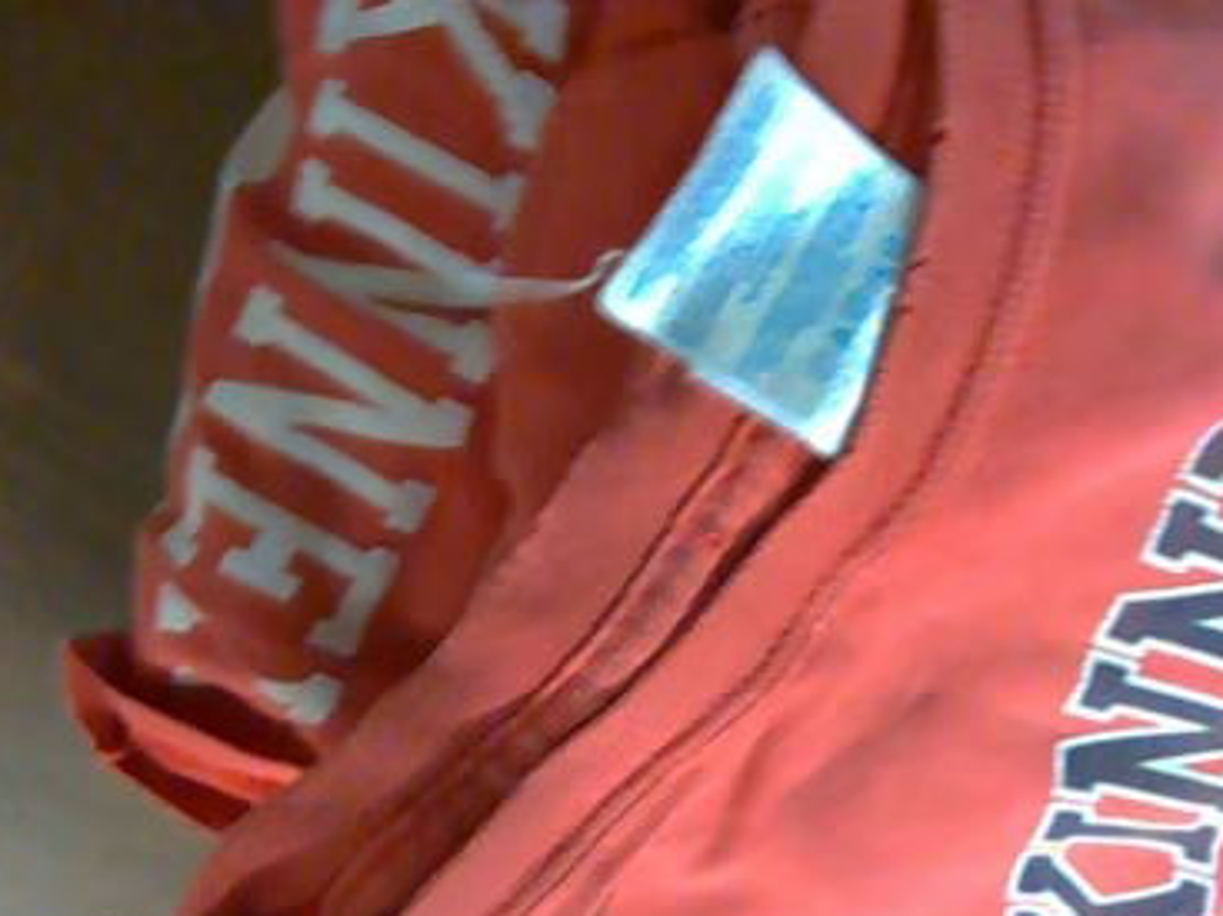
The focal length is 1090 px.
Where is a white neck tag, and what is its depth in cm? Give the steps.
Location: (754, 284)
Edge pixels: (711, 385), (868, 145)
Size in the image = sqrt((868 - 711)^2 + (385 - 145)^2) = 287 px
True size: about 3.3 cm
Distance from the camera = focal length * true size / size in the image = 1090 * 3.3 / 287 = 12.5 cm
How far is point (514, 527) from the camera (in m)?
0.14
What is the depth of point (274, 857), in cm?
14.9
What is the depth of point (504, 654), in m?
0.14
